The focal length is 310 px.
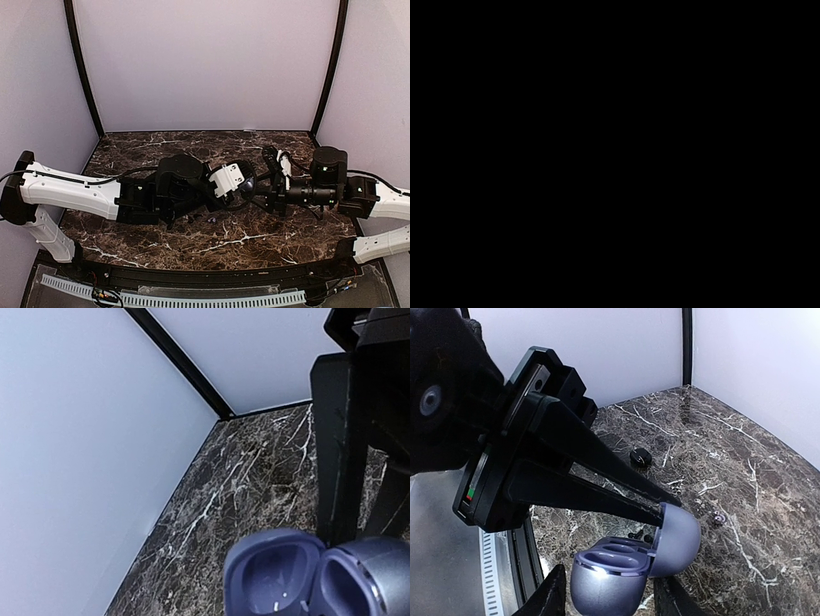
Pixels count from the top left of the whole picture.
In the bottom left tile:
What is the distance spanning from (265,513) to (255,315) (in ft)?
1.32

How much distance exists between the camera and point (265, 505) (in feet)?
1.69

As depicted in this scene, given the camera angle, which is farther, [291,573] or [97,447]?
[97,447]

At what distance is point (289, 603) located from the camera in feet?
0.27

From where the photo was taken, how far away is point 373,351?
79mm

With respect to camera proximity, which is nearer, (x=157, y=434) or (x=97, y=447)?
(x=97, y=447)

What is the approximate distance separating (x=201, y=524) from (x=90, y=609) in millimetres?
322

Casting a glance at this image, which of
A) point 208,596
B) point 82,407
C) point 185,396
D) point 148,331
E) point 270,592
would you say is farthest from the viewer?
point 185,396

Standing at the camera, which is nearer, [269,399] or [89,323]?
[89,323]

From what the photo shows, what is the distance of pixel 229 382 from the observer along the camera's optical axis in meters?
0.82

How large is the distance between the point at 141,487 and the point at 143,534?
0.11 meters

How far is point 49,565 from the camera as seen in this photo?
573 mm

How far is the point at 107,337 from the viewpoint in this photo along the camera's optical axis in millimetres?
692

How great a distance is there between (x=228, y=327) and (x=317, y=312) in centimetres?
21.6

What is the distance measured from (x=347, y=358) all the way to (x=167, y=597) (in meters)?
0.52

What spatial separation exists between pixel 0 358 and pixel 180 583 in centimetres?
56.8

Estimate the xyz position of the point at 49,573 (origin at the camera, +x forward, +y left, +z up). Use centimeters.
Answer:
(57.0, 32.8, -22.5)

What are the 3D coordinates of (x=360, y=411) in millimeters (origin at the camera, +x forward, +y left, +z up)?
(83, -45, 15)

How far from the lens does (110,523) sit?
67.3 centimetres

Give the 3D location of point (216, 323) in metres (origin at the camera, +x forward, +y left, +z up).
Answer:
(0.673, -0.022, 0.317)

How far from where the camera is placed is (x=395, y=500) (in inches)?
3.91

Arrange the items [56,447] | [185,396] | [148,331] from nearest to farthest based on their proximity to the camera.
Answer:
[56,447], [148,331], [185,396]

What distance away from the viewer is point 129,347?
0.73 meters
